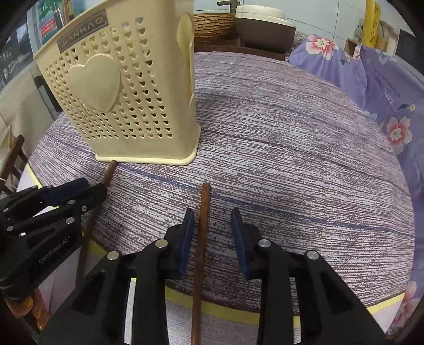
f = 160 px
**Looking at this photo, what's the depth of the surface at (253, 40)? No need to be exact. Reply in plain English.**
The distance from the camera to the surface at (253, 40) is 17 in.

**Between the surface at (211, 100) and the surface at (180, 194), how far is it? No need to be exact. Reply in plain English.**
The 3D distance between the surface at (180, 194) and the surface at (211, 100) comes to 6 in.

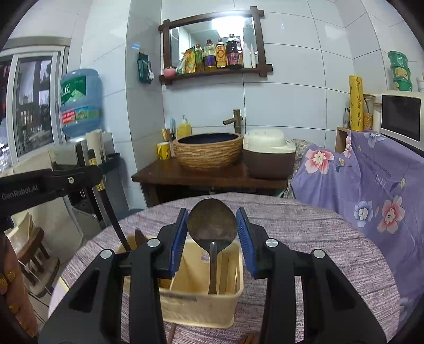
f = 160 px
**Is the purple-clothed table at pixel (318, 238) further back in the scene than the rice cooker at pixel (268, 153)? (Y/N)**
N

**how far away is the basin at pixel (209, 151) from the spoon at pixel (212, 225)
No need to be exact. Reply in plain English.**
Taking depth into account, the spoon at pixel (212, 225) and the basin at pixel (209, 151) are 24 in apart.

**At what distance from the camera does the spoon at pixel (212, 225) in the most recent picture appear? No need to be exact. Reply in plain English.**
Looking through the camera, the spoon at pixel (212, 225) in the most recent picture is about 4 in away.

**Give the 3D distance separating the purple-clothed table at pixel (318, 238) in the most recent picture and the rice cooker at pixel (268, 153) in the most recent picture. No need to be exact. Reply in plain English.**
Measured in 3D, the distance from the purple-clothed table at pixel (318, 238) in the most recent picture to the rice cooker at pixel (268, 153) in the most recent picture is 14 in.

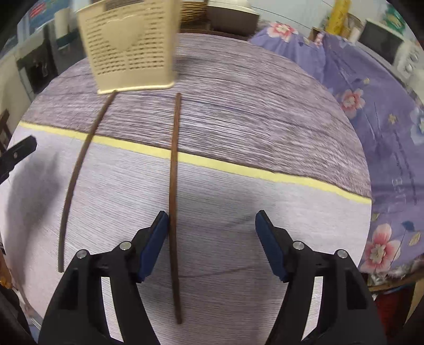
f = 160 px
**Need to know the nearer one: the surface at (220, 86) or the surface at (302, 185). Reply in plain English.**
Of the surface at (220, 86) and the surface at (302, 185), the lower depth value goes to the surface at (302, 185).

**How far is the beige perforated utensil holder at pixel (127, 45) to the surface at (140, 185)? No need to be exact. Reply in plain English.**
The distance from the beige perforated utensil holder at pixel (127, 45) to the surface at (140, 185) is 7 in.

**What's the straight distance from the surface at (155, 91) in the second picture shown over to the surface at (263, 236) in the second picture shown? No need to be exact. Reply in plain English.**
Between the surface at (155, 91) in the second picture shown and the surface at (263, 236) in the second picture shown, the distance is 46 in.

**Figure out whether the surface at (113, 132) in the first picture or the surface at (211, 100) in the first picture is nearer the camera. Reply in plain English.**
Of the surface at (211, 100) in the first picture and the surface at (113, 132) in the first picture, the shallower in depth is the surface at (113, 132) in the first picture.

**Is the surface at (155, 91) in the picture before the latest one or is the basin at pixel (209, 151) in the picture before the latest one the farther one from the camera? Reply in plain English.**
Given the surface at (155, 91) in the picture before the latest one and the basin at pixel (209, 151) in the picture before the latest one, the farther one from the lens is the surface at (155, 91) in the picture before the latest one.

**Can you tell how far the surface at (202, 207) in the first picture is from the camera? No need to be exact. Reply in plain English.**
The distance between the lens and the surface at (202, 207) in the first picture is 5 in.

